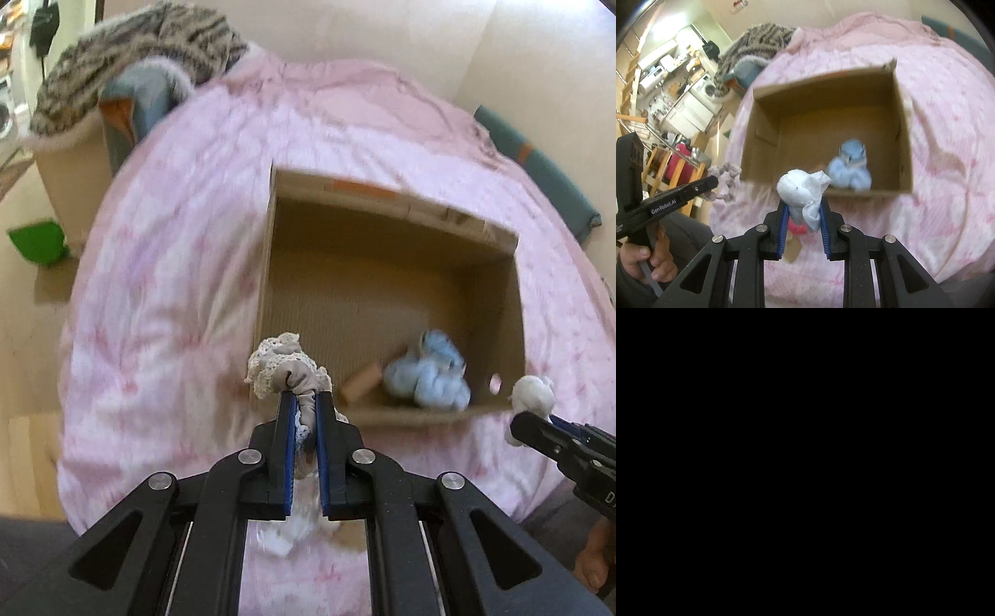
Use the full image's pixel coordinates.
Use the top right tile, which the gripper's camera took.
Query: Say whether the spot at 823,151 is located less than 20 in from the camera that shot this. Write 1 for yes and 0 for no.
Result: 1
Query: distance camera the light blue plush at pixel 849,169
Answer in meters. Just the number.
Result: 0.208
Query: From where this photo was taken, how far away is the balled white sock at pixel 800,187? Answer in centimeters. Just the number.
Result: 10.5
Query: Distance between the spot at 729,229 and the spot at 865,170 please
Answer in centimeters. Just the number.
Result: 34.3
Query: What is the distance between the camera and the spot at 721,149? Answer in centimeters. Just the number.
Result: 156.8
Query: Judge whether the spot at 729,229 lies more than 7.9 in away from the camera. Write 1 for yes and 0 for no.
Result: 1
